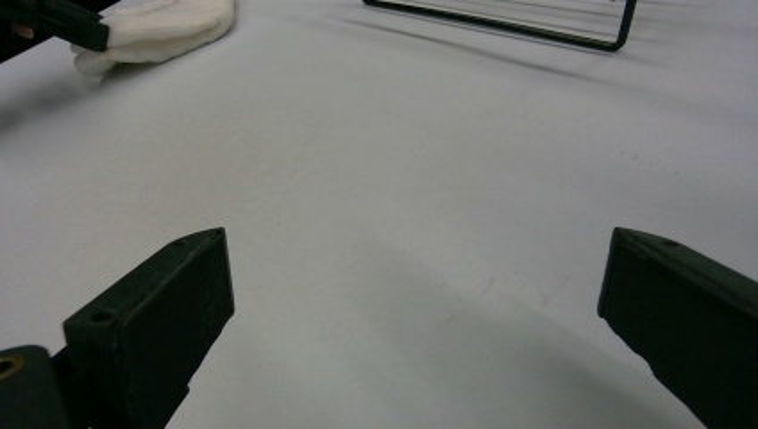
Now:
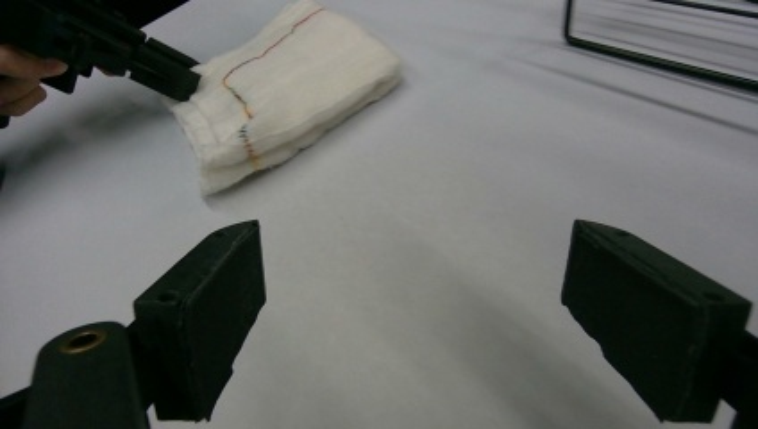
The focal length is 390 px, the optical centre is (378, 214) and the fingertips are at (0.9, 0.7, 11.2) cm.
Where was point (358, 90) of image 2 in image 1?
[200, 25]
